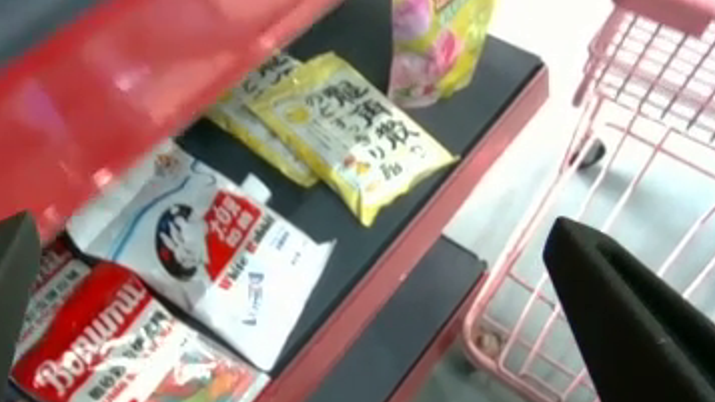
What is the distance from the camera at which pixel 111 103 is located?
0.564 feet

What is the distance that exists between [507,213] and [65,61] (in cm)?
111.0

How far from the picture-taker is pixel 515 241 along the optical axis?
1121mm

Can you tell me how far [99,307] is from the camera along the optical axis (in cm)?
49.9

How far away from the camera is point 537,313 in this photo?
1099 millimetres

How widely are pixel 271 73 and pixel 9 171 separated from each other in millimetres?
588

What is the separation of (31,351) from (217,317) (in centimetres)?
15.4

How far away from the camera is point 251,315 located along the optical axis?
21.44 inches

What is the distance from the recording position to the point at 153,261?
533mm

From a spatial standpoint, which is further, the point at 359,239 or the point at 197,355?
the point at 359,239

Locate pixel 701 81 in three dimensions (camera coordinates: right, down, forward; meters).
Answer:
(0.277, -0.095, 0.599)

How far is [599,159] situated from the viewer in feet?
4.507

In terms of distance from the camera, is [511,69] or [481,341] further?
[481,341]

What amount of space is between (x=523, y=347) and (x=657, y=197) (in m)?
0.465

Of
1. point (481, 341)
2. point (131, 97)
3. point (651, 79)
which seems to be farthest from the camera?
point (481, 341)

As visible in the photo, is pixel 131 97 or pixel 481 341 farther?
pixel 481 341

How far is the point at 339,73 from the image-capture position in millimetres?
735

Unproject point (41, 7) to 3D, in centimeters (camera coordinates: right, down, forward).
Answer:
(-8.0, -4.9, 16.0)

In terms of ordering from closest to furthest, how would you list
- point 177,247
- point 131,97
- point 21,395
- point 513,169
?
point 131,97 → point 21,395 → point 177,247 → point 513,169

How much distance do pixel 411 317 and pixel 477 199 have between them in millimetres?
286

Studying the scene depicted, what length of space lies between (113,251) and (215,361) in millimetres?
129

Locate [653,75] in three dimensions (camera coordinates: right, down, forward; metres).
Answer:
(0.248, -0.105, 0.619)

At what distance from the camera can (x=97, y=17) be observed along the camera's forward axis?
0.544 ft
